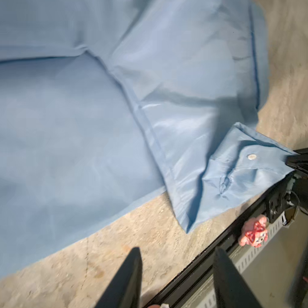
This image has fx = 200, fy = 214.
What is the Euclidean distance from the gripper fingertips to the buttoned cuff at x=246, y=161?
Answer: Looks like 21.5 cm.
